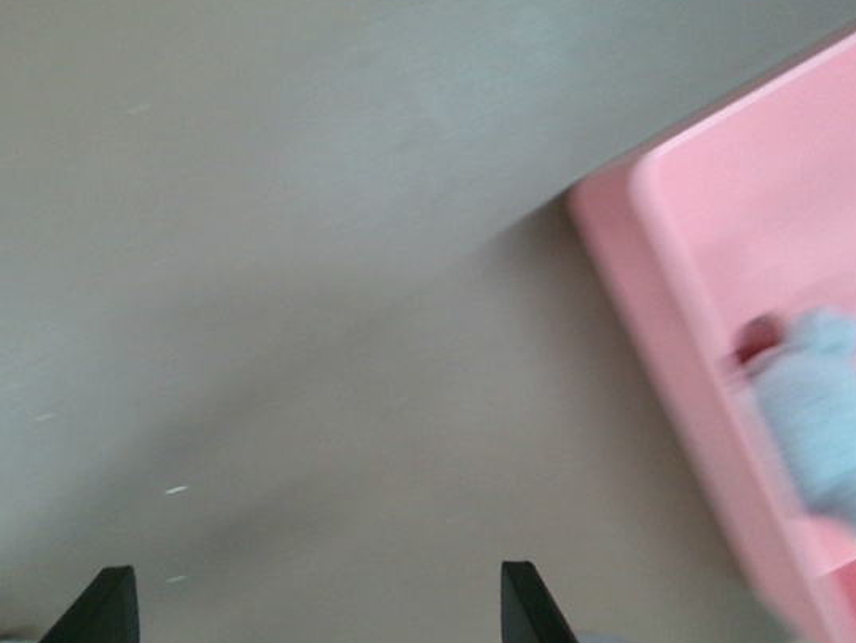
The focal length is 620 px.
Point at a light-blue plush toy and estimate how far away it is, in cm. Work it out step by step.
Location: (808, 382)
Edge pixels: (808, 311), (808, 508)
Size in pixels = 508 - 311 = 197 px
True size ≈ 10.8 cm
Distance from the camera = focal length · true size / size in pixels = 620 · 10.8 / 197 = 34.0 cm
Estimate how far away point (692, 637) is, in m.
0.40
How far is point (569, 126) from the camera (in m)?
0.33
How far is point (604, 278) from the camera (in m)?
0.35
